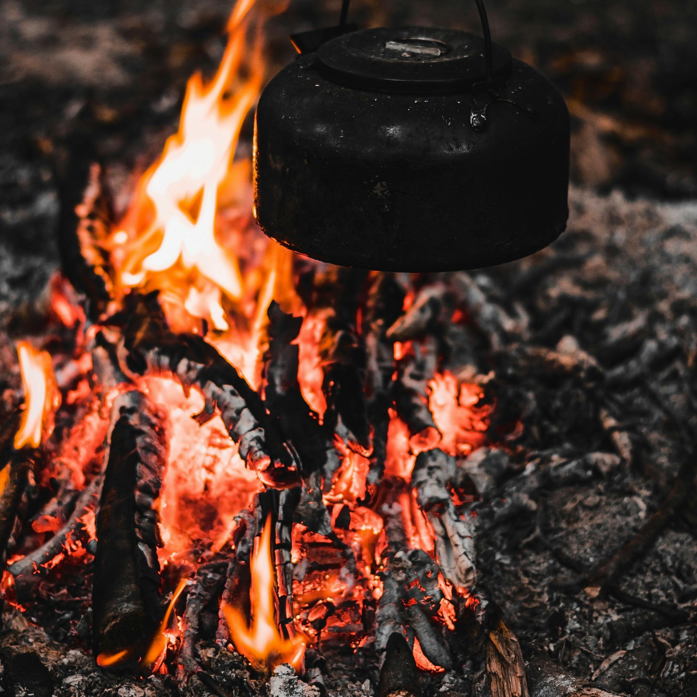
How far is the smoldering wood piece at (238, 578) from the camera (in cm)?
281.2
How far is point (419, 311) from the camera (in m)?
3.428
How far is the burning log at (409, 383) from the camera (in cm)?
321.1
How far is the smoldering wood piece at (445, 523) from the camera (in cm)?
296.9
